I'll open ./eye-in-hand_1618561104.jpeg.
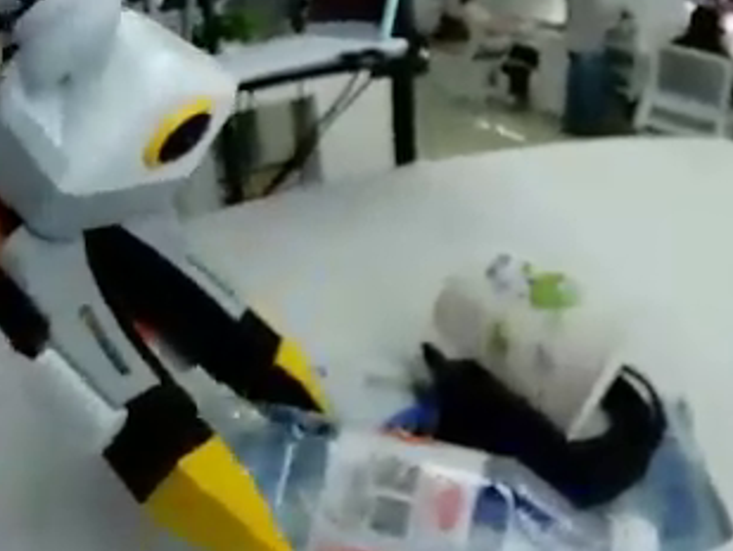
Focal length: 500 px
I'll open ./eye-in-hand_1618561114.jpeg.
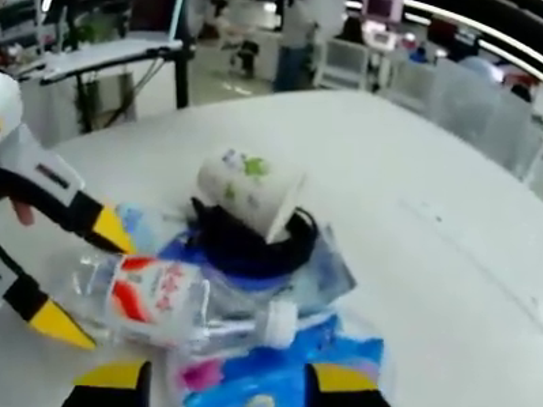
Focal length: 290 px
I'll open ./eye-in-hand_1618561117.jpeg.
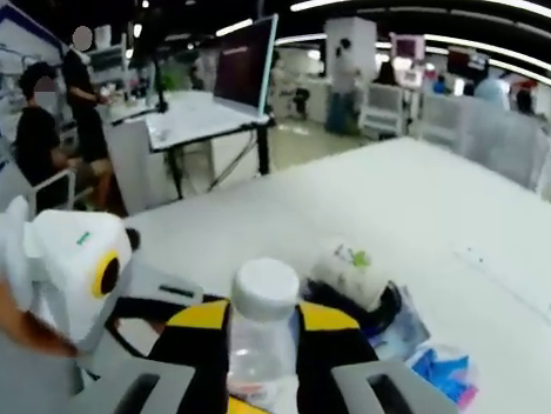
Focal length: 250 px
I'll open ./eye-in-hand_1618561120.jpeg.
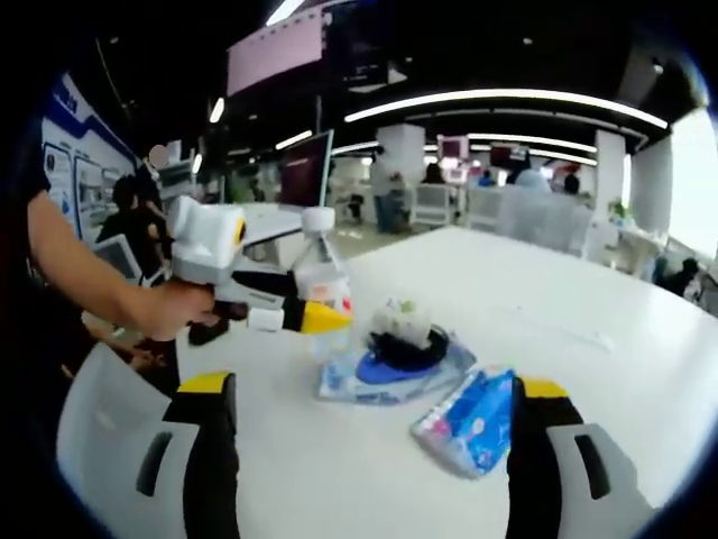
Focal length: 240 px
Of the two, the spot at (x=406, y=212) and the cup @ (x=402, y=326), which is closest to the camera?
the cup @ (x=402, y=326)
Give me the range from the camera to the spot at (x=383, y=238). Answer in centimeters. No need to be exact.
about 374 centimeters
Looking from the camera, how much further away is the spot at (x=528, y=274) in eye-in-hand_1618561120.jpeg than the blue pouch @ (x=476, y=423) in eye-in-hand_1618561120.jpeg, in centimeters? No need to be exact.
about 39 centimeters
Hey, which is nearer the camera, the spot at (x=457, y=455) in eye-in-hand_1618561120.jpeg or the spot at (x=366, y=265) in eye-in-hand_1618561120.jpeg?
the spot at (x=457, y=455) in eye-in-hand_1618561120.jpeg
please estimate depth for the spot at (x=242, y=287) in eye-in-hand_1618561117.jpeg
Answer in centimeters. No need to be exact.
about 11 centimeters
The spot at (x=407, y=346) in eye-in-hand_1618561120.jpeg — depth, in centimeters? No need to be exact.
about 33 centimeters
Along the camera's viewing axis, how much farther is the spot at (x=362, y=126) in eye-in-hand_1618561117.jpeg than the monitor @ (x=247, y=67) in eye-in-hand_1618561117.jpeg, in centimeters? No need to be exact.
about 212 centimeters
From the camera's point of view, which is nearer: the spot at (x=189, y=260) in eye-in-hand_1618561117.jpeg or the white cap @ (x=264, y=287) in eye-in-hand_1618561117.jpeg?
the white cap @ (x=264, y=287) in eye-in-hand_1618561117.jpeg
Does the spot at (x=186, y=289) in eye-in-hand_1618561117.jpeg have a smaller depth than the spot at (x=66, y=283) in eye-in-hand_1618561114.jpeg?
yes
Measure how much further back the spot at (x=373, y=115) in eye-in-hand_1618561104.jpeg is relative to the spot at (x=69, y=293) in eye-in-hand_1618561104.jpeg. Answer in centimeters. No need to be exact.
about 167 centimeters
